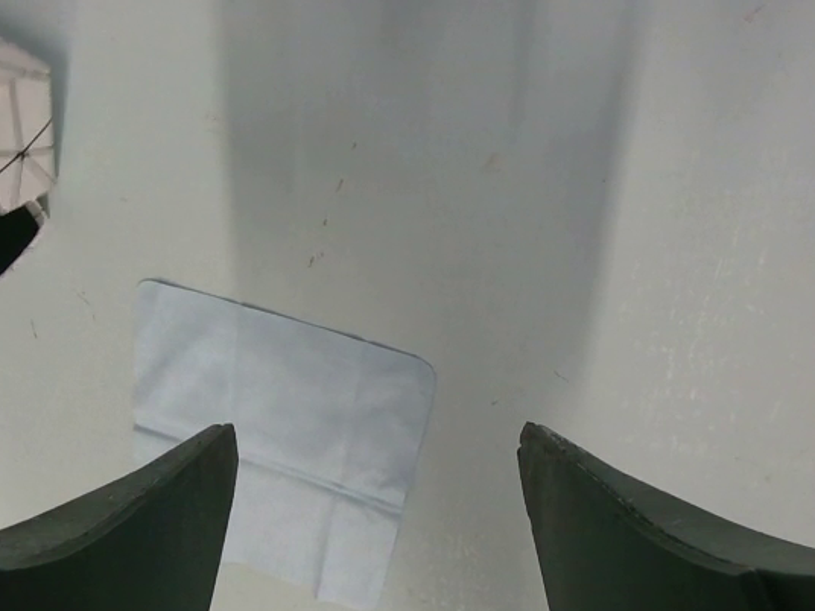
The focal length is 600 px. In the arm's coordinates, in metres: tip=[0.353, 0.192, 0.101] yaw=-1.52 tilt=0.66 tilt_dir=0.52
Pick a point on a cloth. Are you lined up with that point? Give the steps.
Cloth: at (329, 409)
Going straight down, the gripper lands at: (447, 335)
Offset right in the image ≈ -0.049 m
Offset up in the image ≈ -0.037 m
Image right, in the arm's axes = (cos(yaw), sin(yaw)) = (cos(-1.52), sin(-1.52)) = (0.051, -0.999)
Image up, in the arm's axes = (-sin(yaw), cos(yaw)) = (0.999, 0.051)
Move = offset right · image right + offset up · image up = -0.049 · (0.051, -0.999) + (-0.037) · (0.999, 0.051) = (-0.039, 0.047) m
Target = tip + move = (0.353, 0.192) + (-0.039, 0.047) = (0.314, 0.239) m
Distance to move = √((-0.039)² + 0.047²) = 0.061 m
Lined up (within 0.02 m)? 0.061 ≥ 0.02, so no
